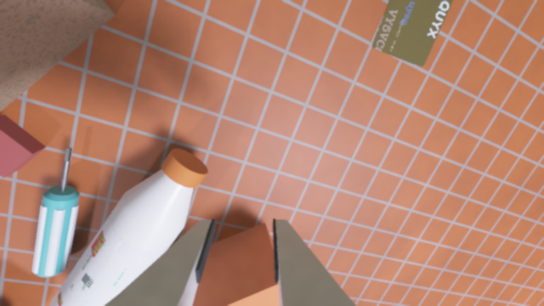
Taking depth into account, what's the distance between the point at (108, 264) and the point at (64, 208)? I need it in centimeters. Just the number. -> 5.4
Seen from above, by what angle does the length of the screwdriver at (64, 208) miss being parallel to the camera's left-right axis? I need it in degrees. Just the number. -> 69
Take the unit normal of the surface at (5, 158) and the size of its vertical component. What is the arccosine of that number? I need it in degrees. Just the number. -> 0
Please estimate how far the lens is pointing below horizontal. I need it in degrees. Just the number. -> 67
